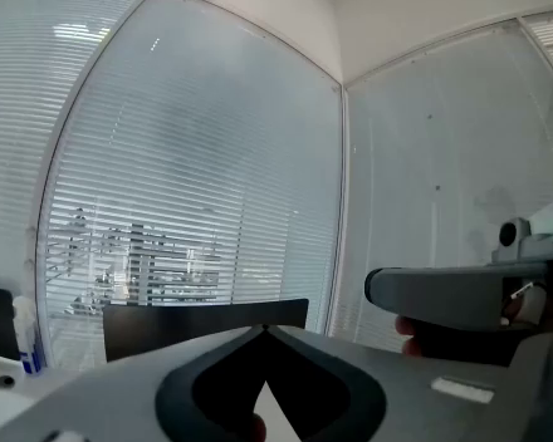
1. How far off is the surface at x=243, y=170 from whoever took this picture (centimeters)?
65.8
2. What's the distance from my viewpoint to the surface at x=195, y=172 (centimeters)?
56.1
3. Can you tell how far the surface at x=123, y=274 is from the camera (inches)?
16.7
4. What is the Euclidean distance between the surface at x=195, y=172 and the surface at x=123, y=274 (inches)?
14.6
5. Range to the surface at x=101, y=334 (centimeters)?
36.3
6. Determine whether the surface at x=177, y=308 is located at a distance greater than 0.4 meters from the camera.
yep
